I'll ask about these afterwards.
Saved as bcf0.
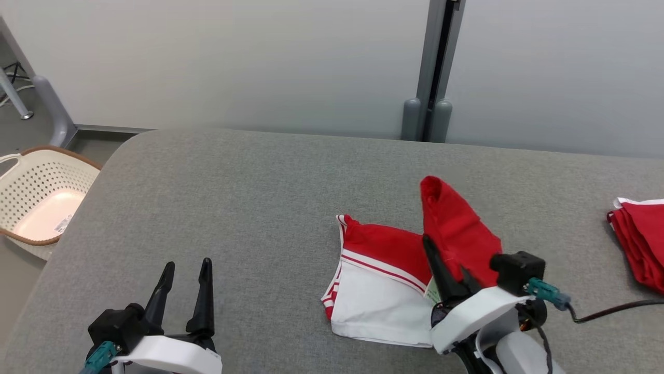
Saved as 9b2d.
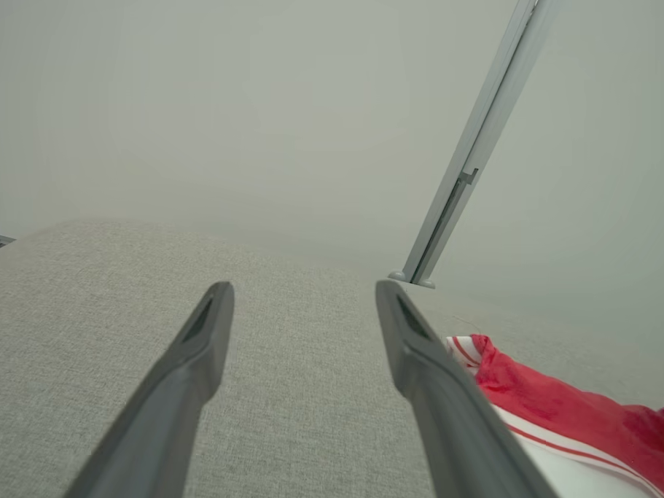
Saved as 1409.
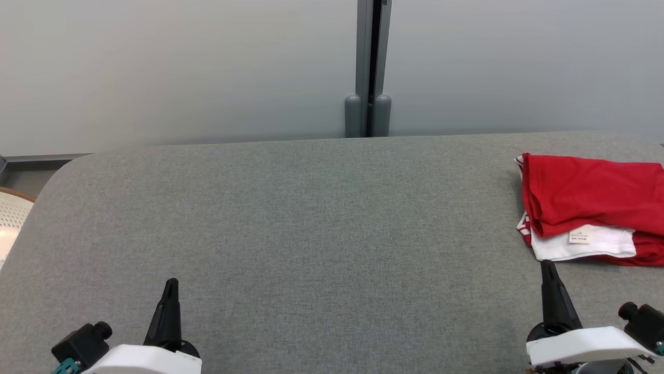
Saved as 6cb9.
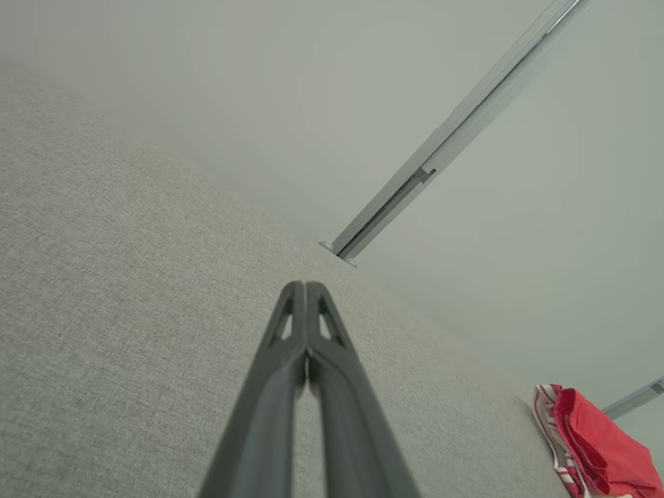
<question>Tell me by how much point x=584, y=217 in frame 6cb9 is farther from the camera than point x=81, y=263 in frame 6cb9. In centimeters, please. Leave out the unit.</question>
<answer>60.3</answer>
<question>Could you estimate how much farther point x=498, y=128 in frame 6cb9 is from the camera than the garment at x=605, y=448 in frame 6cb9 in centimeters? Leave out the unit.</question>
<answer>25.9</answer>
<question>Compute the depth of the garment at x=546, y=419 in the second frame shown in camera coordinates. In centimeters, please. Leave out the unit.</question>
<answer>25.9</answer>
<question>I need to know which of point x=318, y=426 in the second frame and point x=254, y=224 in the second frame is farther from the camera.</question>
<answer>point x=254, y=224 in the second frame</answer>
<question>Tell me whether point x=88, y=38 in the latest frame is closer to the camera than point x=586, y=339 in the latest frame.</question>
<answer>Yes.</answer>
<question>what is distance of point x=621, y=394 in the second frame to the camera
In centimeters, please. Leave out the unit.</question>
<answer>36.7</answer>
